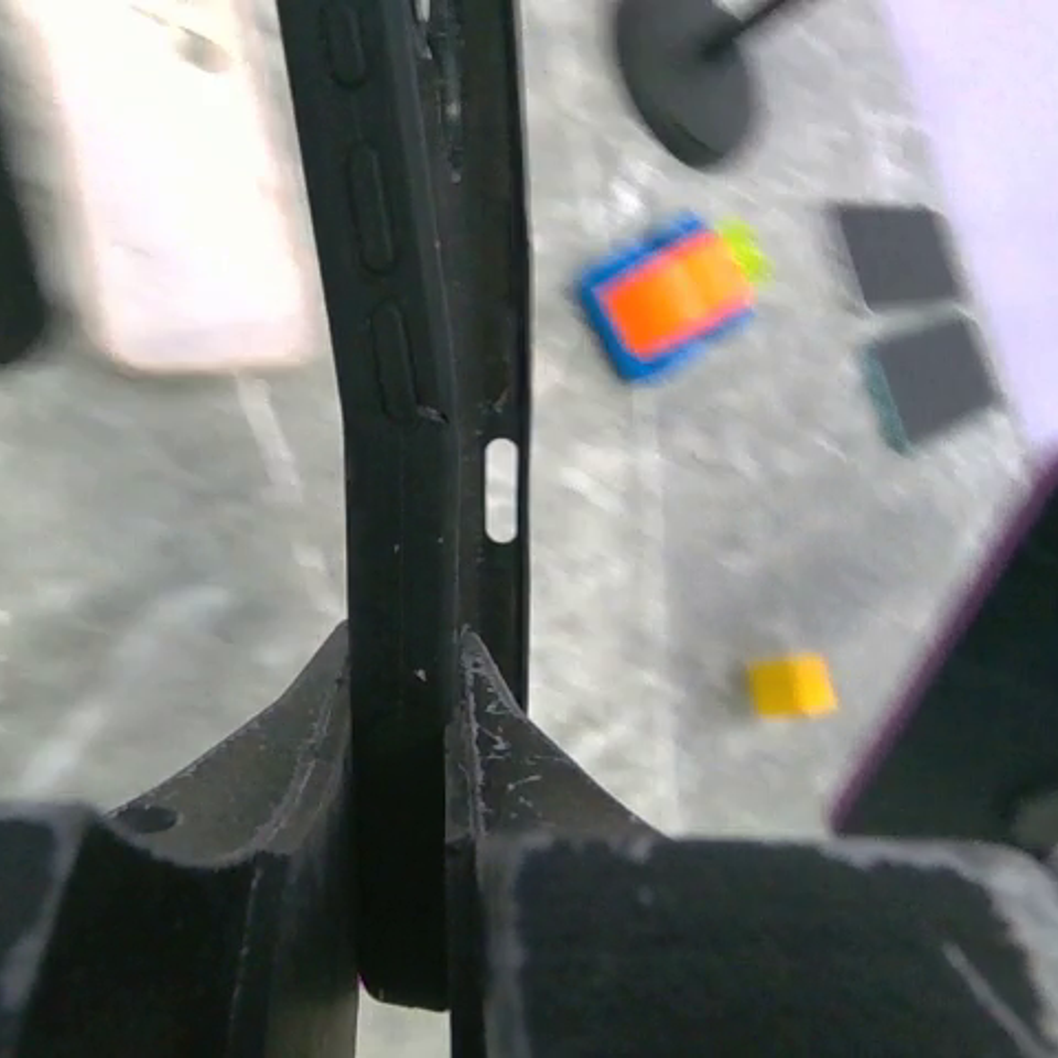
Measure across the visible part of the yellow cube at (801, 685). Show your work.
Physical size ≈ 3.6 cm
Endpoints: (750, 696), (830, 680)
Apparent size = sqrt((830 - 750)^2 + (696 - 680)^2) = 82 px
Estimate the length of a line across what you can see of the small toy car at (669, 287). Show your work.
Physical size ≈ 5.4 cm
Endpoints: (642, 240), (704, 347)
Apparent size = sqrt((704 - 642)^2 + (347 - 240)^2) = 124 px
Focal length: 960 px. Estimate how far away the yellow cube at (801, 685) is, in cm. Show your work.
Depth = focal length * physical size / apparent size = 960 * 3.6 / 82 = 42.1 cm
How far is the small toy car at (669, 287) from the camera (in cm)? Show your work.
Depth = focal length * physical size / apparent size = 960 * 5.4 / 124 = 41.8 cm
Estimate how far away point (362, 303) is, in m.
0.10
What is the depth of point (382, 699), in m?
0.11
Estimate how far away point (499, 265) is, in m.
0.15
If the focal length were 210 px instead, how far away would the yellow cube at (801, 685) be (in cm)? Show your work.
Depth = focal length * physical size / apparent size = 210 * 3.6 / 82 = 9.2 cm
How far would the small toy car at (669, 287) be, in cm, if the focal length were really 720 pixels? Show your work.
Depth = focal length * physical size / apparent size = 720 * 5.4 / 124 = 31.4 cm
